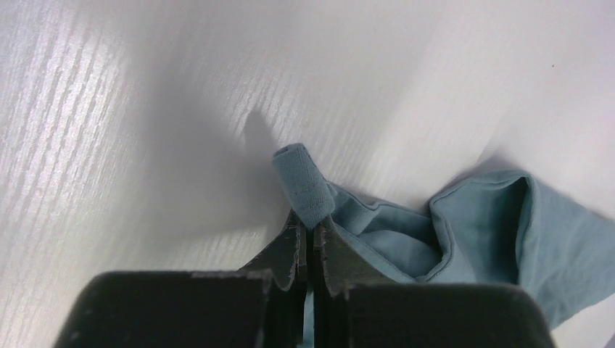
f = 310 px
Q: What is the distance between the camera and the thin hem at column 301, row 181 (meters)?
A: 0.128 m
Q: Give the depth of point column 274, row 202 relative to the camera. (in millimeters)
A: 144 mm
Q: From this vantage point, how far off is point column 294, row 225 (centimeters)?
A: 11.6 cm
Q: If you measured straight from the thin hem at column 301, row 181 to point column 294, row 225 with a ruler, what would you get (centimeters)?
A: 2.0 cm
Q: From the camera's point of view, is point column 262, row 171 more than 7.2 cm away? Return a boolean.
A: true
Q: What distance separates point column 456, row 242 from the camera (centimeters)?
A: 20.6 cm
